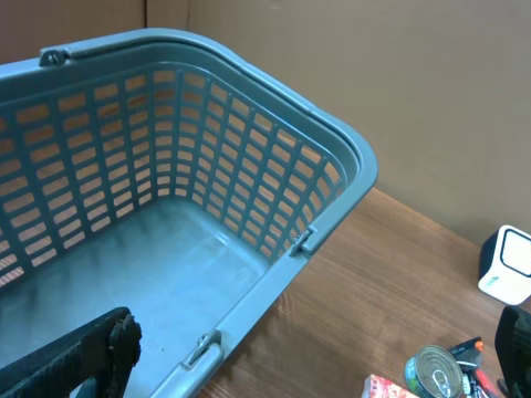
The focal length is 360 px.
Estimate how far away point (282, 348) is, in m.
0.488
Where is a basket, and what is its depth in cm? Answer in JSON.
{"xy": [166, 181], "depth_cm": 52.4}
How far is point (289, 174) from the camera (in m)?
0.434
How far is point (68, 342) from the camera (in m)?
0.073
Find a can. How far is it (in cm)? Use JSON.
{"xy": [431, 370], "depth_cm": 49.8}
